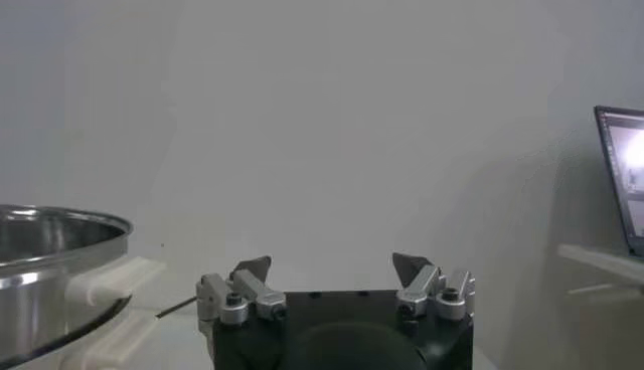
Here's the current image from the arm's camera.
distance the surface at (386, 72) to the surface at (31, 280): 56.4 centimetres
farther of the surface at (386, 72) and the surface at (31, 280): The surface at (386, 72)
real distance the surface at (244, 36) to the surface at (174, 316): 53.5 centimetres
